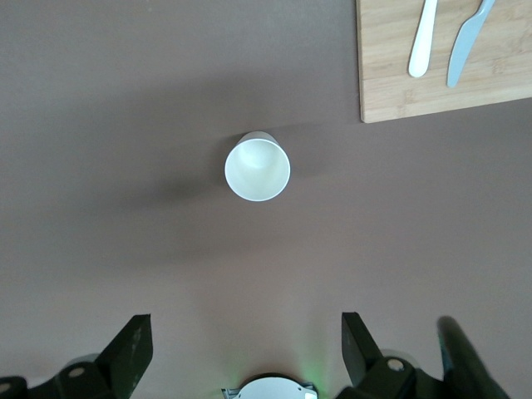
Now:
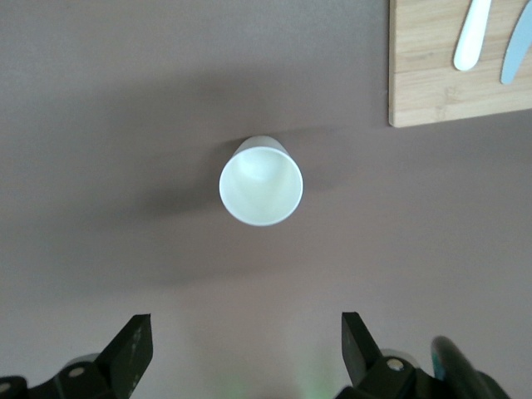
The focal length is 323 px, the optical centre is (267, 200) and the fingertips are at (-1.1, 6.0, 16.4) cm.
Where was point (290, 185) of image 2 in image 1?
[281, 170]
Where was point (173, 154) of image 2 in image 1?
[186, 147]
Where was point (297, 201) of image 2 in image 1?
[285, 182]
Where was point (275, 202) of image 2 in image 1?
[269, 183]
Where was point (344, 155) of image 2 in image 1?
[326, 146]
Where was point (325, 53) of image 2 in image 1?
[307, 64]
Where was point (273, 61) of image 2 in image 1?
[266, 71]
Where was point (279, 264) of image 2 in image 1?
[275, 239]
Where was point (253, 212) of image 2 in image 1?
[252, 191]
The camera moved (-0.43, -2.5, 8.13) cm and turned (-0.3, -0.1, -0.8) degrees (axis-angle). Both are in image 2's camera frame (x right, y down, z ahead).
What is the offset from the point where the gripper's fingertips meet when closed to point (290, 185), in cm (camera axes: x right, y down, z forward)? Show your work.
Same point in image 1: (281, 170)
Lens distortion: small
With the camera's turn undone = (281, 170) rotated by (0.3, 0.1, 0.8) degrees = (282, 168)
Shift in y = 168 − 185 = -17 px
Pixels from centre = 168 − 200 = -32 px
Depth = (focal length × move down − pixels from centre × move ahead) / shift = (323 × (-2.5) − (-32) × 8.13) / (-17) = (-807.5 − (-260.16)) / (-17) = -547.34 / (-17) = 32.2 cm
Right of the camera = (x − centre x) × depth / focal length = (290 − 267) × 32.2 / 323 = 2.3 cm
Down from the camera = (y − centre y) × depth / focal length = (185 − 200) × 32.2 / 323 = -1.5 cm
Offset = (right, down, depth) − fingertips = (2.3, -1.5, 32.2) − (-1.1, 6.0, 16.4) = (3.4, -7.5, 15.8) cm
Is that point where the fingertips would close? no
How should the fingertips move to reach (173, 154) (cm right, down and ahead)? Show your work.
Same point in image 1: (186, 147)
Lens distortion: small
With the camera's turn undone = (186, 147) rotated by (0.3, 0.1, 0.8) degrees = (187, 144)
Shift in x = 187 − 173 = 14 px
Pixels from centre = 187 − 267 = -80 px
Depth = (focal length × move right − pixels from centre × move ahead) / shift = (323 × (-0.43) − (-80) × 8.13) / 14 = (-138.89 − (-650.4)) / 14 = 511.51 / 14 = 36.5 cm
Right of the camera = (x − centre x) × depth / focal length = (173 − 267) × 36.5 / 323 = -10.6 cm
Down from the camera = (y − centre y) × depth / focal length = (154 − 200) × 36.5 / 323 = -5.2 cm
Offset = (right, down, depth) − fingertips = (-10.6, -5.2, 36.5) − (-1.1, 6.0, 16.4) = (-9.5, -11.2, 20.1) cm
Is that point where the fingertips would close? no
